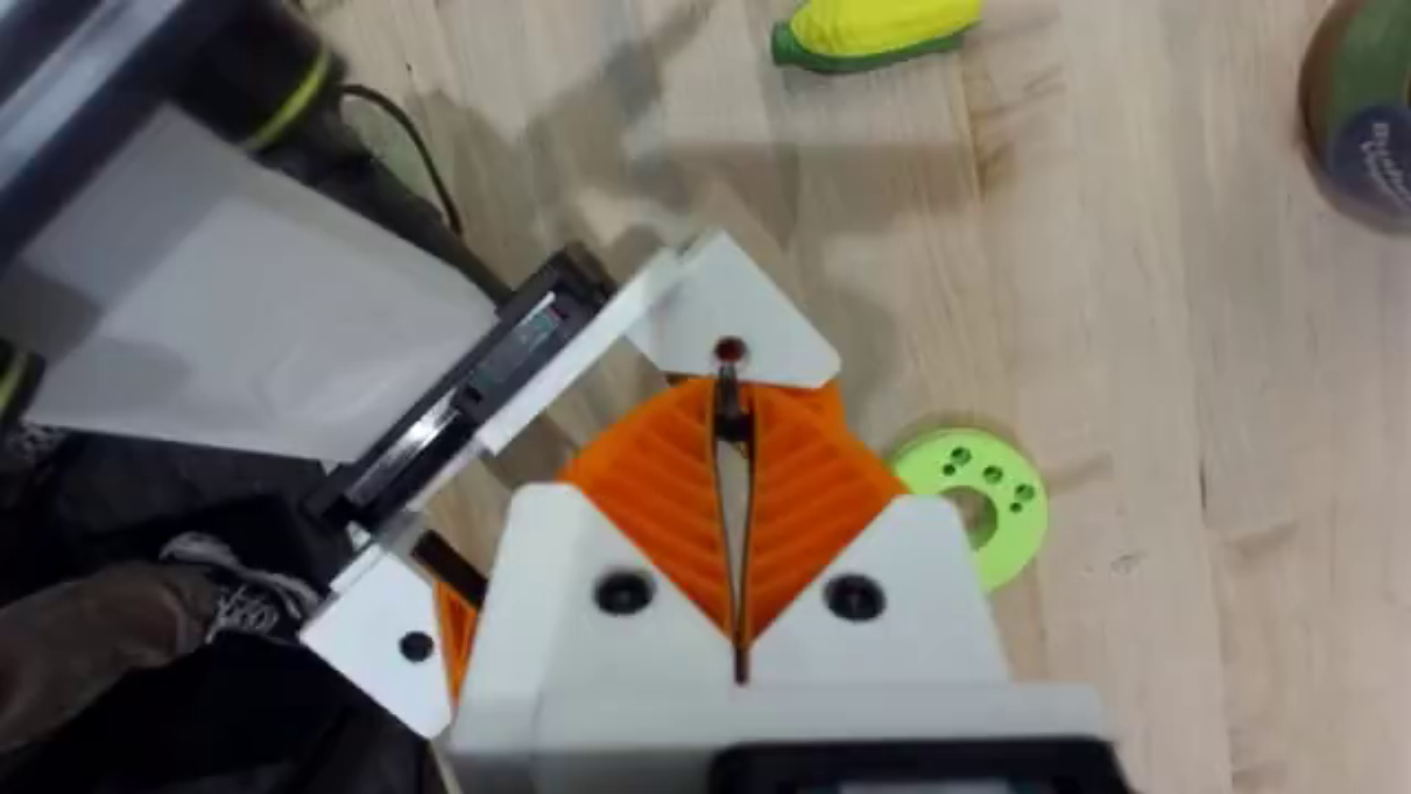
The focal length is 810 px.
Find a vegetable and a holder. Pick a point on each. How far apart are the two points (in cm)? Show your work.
Vegetable: at (871, 34), depth ≈ 34.3 cm
Holder: at (1013, 517), depth ≈ 40.5 cm
Difference across the image ≈ 23.1 cm
Depth difference = 40.5 - 34.3 = 6.2 cm
Total distance = √(difference across the image² + depth difference²) = √(23.1² + 6.2²) = 23.9 cm
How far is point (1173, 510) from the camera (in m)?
0.42
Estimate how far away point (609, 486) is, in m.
0.17
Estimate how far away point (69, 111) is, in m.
0.10
